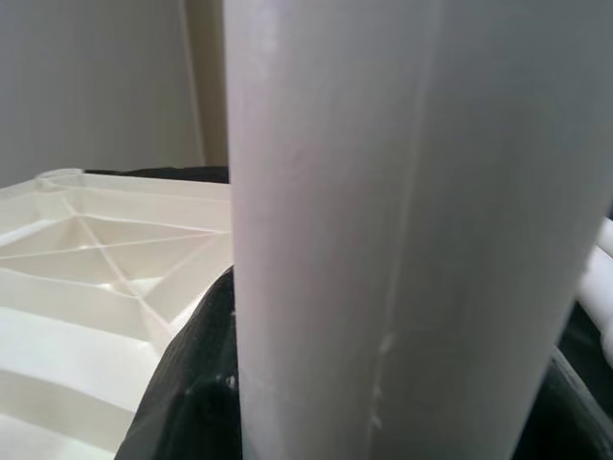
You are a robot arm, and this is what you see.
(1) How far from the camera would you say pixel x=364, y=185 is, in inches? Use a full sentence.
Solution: The depth of pixel x=364, y=185 is 1.7 in.
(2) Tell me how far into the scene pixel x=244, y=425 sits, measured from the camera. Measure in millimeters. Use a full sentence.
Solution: The distance between the lens and pixel x=244, y=425 is 61 mm.
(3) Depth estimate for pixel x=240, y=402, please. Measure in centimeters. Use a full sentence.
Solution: The range from the camera to pixel x=240, y=402 is 6.0 cm.
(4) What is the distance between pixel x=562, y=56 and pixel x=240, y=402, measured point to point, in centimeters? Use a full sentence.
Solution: Measured in 3D, the distance from pixel x=562, y=56 to pixel x=240, y=402 is 6.2 cm.
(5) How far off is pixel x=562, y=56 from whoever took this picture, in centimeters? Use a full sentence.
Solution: The range from the camera to pixel x=562, y=56 is 3.9 cm.
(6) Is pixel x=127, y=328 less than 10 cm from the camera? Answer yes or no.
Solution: No
